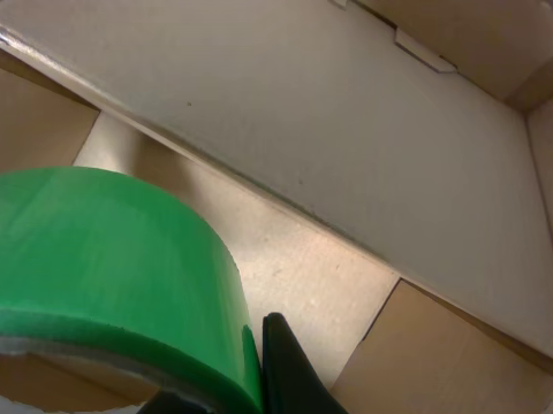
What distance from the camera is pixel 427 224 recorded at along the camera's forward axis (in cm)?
12.1

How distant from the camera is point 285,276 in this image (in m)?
0.204

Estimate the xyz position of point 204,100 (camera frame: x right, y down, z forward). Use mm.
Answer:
(-20, -30, 105)

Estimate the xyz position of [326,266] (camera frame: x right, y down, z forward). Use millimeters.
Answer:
(27, 32, 207)

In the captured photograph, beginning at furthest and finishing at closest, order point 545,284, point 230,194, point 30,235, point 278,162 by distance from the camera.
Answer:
point 230,194
point 545,284
point 278,162
point 30,235

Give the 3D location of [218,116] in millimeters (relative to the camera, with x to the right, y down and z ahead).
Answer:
(-16, -25, 104)

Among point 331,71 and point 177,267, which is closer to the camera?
point 177,267

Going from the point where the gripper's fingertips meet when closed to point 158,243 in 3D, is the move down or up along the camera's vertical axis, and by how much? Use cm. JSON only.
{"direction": "up", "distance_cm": 2.7}

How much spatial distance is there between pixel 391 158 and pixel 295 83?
0.135 ft

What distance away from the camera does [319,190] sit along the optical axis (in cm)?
10.8

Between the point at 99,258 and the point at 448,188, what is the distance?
118 millimetres

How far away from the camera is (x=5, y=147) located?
11.4cm

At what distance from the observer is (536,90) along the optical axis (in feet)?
0.618

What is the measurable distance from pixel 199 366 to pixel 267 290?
0.469 ft

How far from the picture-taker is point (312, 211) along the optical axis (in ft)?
0.337

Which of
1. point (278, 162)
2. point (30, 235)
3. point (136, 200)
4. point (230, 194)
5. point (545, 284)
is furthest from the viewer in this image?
point (230, 194)

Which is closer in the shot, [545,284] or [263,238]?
[545,284]

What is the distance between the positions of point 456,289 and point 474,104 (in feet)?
0.349

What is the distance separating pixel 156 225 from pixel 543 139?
18.1cm

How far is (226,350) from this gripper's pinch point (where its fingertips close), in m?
0.026

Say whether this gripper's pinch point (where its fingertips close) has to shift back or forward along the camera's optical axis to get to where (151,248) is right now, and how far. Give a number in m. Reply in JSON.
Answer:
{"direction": "back", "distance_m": 0.022}

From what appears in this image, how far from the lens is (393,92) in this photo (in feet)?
0.501

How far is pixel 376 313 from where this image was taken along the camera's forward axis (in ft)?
0.705

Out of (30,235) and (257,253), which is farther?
(257,253)

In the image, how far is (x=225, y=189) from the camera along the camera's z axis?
19.4 cm

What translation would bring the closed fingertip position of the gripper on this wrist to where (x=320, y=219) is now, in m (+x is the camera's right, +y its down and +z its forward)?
(0.019, -0.031, 0.008)

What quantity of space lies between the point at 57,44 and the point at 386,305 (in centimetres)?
19.3
